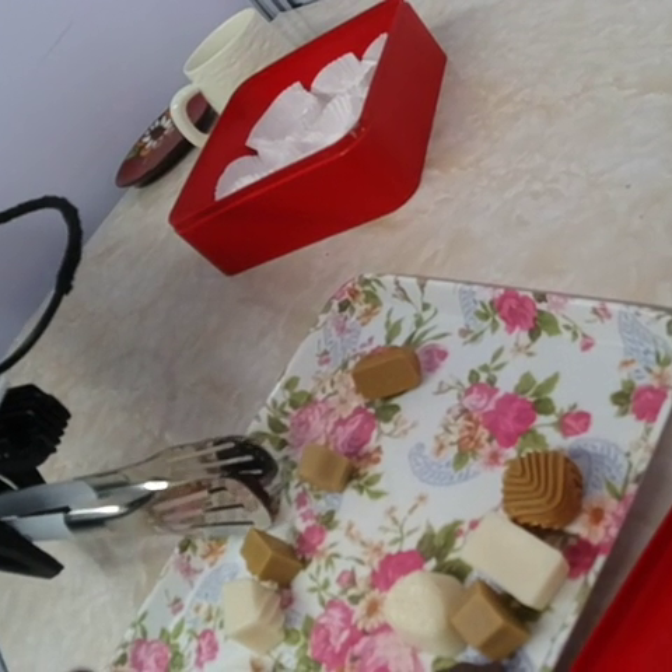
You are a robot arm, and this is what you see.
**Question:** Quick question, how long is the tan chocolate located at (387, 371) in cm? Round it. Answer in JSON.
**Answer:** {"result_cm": 3}

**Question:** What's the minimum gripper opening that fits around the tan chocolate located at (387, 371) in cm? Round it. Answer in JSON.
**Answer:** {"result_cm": 2}

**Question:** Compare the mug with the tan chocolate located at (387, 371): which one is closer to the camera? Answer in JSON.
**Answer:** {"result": "tan chocolate"}

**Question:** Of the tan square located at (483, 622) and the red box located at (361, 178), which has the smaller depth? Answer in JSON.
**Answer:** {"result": "tan square"}

